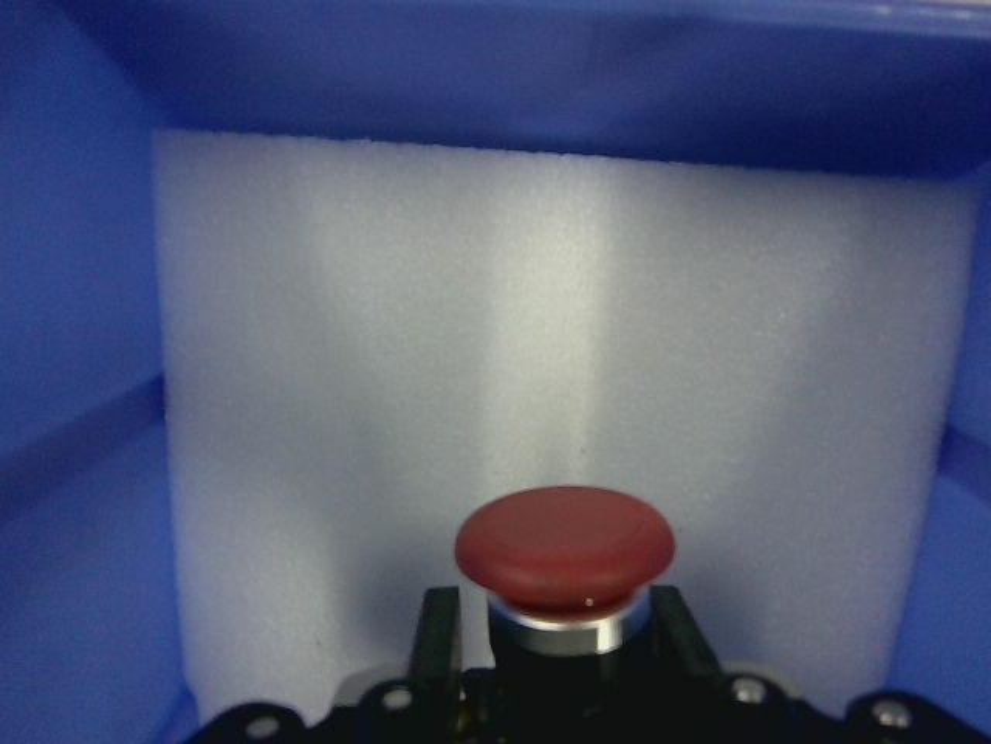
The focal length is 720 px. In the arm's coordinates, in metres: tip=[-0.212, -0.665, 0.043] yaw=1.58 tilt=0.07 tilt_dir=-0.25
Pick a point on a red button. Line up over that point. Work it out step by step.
Red button: pixel (559, 549)
Where the gripper would land: (551, 631)
Error right in the picture ≈ 0.000 m
Error up in the picture ≈ 0.029 m
Picture right, in the arm's axes = (cos(yaw), sin(yaw)) = (cos(1.58), sin(1.58)) = (-0.009, 1.000)
Picture up, in the arm's axes = (-sin(yaw), cos(yaw)) = (-1.000, -0.009)
Move = error right × picture right + error up × picture up = 0.000 × (-0.009, 1.000) + 0.029 × (-1.000, -0.009) = (-0.029, 0.000) m
New position = tip + move = (-0.212, -0.665) + (-0.029, 0.000) = (-0.241, -0.665) m
Distance to move = √((-0.029)² + 0.000²) = 0.029 m
Lined up before moving (within 0.02 m)? 0.029 ≥ 0.02, so no
